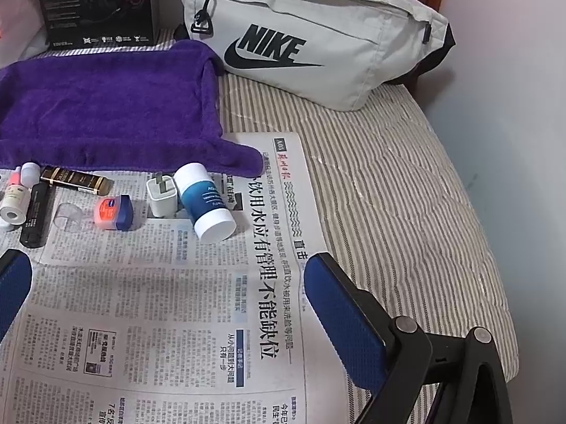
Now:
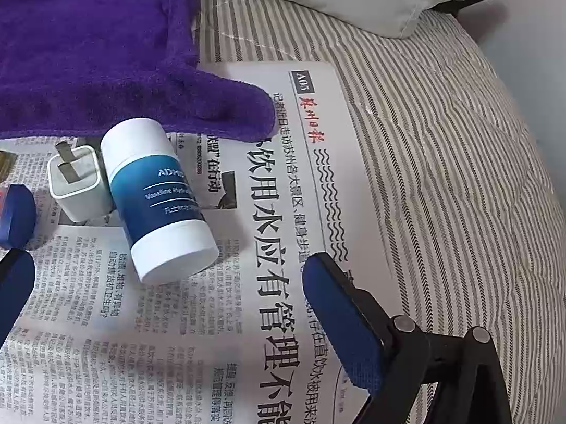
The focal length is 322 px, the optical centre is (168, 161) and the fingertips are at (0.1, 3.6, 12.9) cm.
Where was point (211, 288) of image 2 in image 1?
[232, 246]
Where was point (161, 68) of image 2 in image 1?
[204, 137]
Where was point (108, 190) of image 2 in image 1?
[178, 199]
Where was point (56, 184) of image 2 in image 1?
[153, 193]
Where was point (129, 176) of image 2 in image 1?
[191, 191]
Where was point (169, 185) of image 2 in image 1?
[212, 194]
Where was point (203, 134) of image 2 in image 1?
[224, 173]
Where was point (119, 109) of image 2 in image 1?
[180, 158]
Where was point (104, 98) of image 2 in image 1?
[173, 152]
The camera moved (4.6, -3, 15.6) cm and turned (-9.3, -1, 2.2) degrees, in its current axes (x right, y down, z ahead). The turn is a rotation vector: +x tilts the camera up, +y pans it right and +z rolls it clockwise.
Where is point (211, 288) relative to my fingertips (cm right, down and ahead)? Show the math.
Match in image 1: (232, 246)
Lens distortion: small
Corrected for the turn = (232, 246) rotated by (9.3, 1, -2.2) degrees = (238, 190)
Disparity in y = 190 - 288 = -98 px
Pixels from centre = 190 - 161 = 29 px
Depth = (focal length * move down - pixels from centre * move ahead) / disparity = (322 * (-3) - 29 * 15.6) / (-98) = (-966 - 452.4) / (-98) = -1418.4 / (-98) = 14.5 cm
Right of the camera ≈ 2.1 cm
Down from the camera ≈ 6.1 cm
Offset = (right, down, depth) - fingertips = (2.1, 6.1, 14.5) - (0.1, 3.6, 12.9) = (2.0, 2.5, 1.6) cm
If I closed now, would that point be between the fingertips? no
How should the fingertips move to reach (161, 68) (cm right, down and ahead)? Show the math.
Match in image 1: (204, 137)
Lens distortion: small
Corrected for the turn = (204, 137) rotated by (9.3, 1, -2.2) degrees = (209, 82)
Disparity in x = 209 - 161 = 48 px
Pixels from centre = 209 - 168 = 41 px
Depth = (focal length * move right - pixels from centre * move ahead) / disparity = (322 * 4.6 - 41 * 15.6) / 48 = (1481.2 - 639.6) / 48 = 841.6 / 48 = 17.5 cm
Right of the camera = (x - centre x) * depth / focal length = (161 - 168) * 17.5 / 322 = -0.4 cm
Down from the camera = (y - centre y) * depth / focal length = (68 - 161) * 17.5 / 322 = -5.1 cm
Offset = (right, down, depth) - fingertips = (-0.4, -5.1, 17.5) - (0.1, 3.6, 12.9) = (-0.5, -8.7, 4.6) cm
If I closed now, would that point be between the fingertips? no
